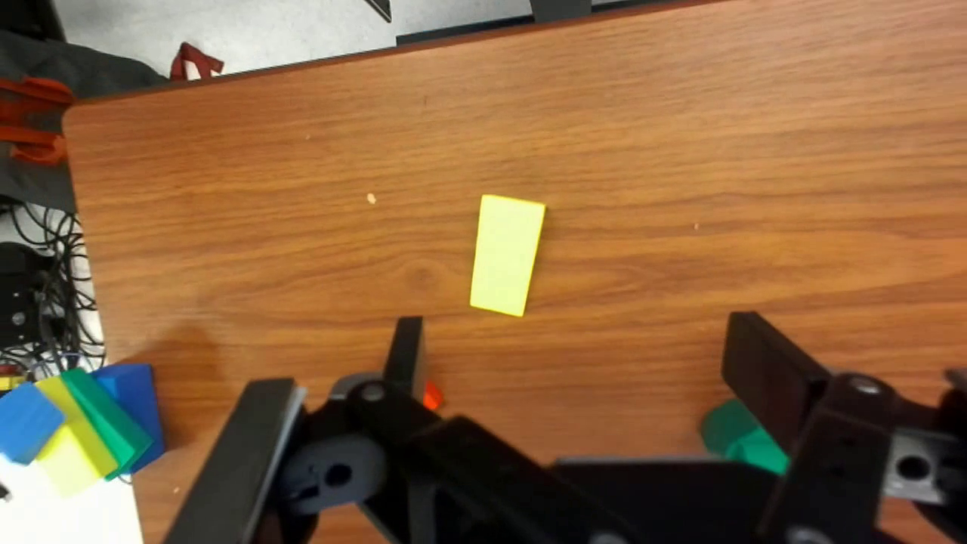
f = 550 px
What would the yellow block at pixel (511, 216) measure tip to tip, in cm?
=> about 6.3 centimeters
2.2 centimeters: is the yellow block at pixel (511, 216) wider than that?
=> yes
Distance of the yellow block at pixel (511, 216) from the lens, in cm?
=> about 29.8 centimeters
